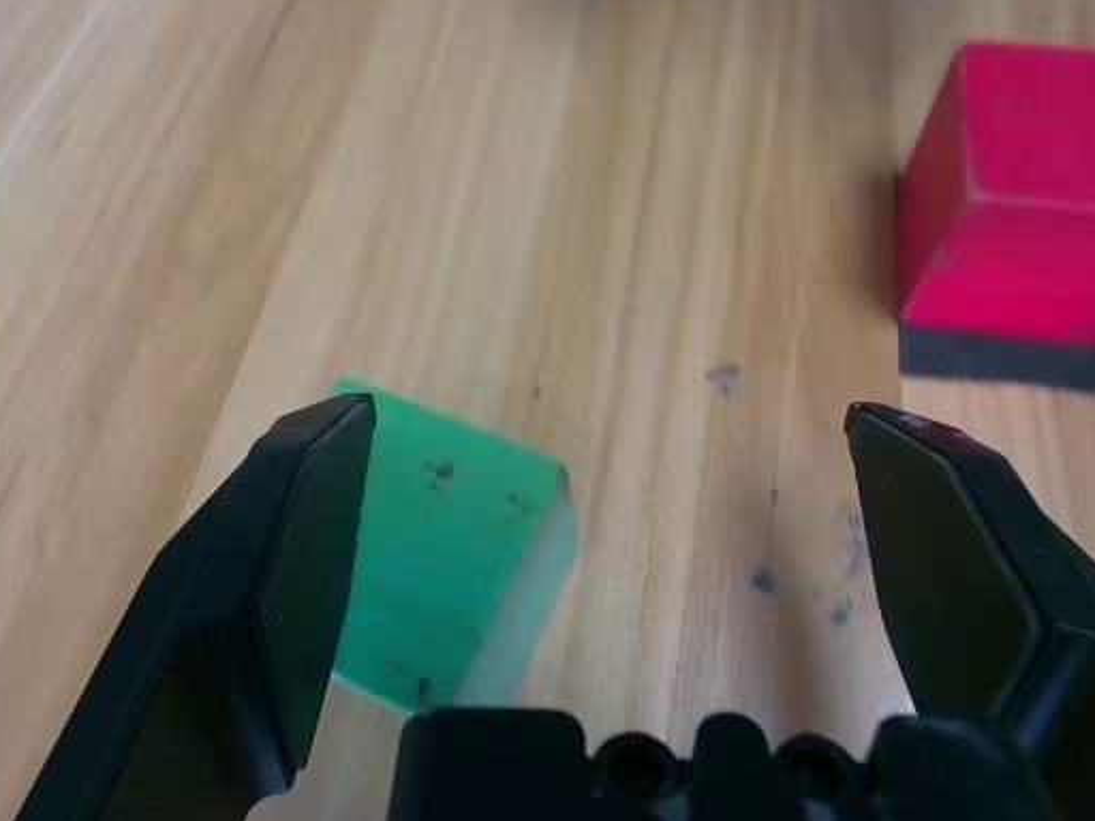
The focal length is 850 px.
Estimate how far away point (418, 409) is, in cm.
12.8
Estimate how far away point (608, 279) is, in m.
0.185
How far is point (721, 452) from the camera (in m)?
0.162
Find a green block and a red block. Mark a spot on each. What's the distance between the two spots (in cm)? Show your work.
Green block: pixel (467, 516), depth: about 11.8 cm
Red block: pixel (1057, 189), depth: about 13.8 cm
Gap in the image plane: about 10.8 cm
Depth gap = 13.8 - 11.8 = 2.0 cm
Total distance = sqrt(gap in the image plane^2 + depth gap^2) = sqrt(10.8^2 + 2.0^2) = 11.0 cm
